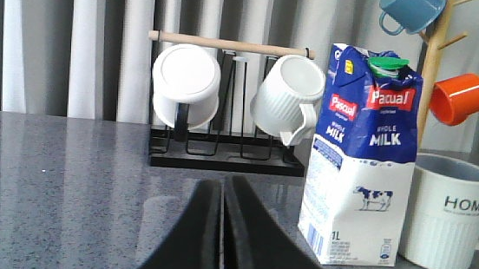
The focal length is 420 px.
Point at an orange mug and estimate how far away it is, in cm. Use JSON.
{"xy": [461, 95], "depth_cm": 67.2}
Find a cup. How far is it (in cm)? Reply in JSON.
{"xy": [457, 198], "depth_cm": 37.9}
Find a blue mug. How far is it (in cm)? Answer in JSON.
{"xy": [413, 4], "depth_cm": 63.8}
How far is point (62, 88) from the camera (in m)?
0.757
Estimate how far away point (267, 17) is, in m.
0.737
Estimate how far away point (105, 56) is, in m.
0.736
